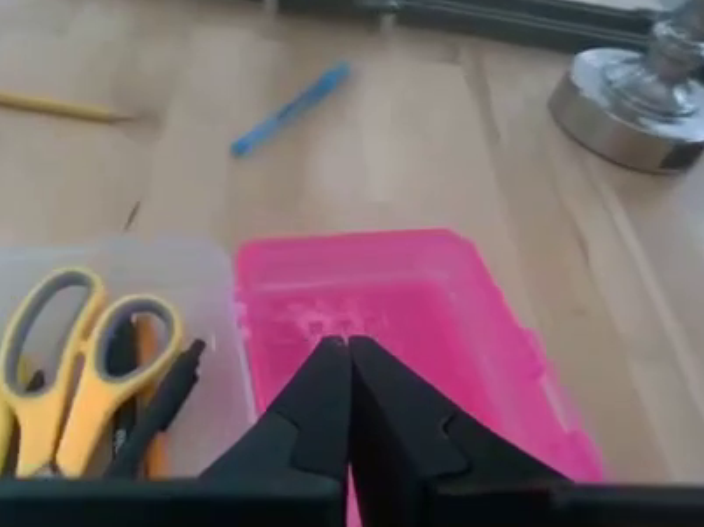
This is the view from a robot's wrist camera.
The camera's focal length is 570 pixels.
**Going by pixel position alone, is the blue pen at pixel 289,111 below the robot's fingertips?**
No.

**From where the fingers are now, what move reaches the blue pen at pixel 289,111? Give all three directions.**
It needs 14 mm left, 24 mm up and 336 mm forward.

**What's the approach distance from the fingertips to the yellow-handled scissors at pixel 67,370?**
Roughly 113 mm.

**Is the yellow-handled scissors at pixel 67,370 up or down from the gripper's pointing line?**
In gripper coordinates, the vertical direction toward the yellow-handled scissors at pixel 67,370 is down.

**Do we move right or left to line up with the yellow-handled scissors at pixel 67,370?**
Looks like left.

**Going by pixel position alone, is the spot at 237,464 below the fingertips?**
Yes.

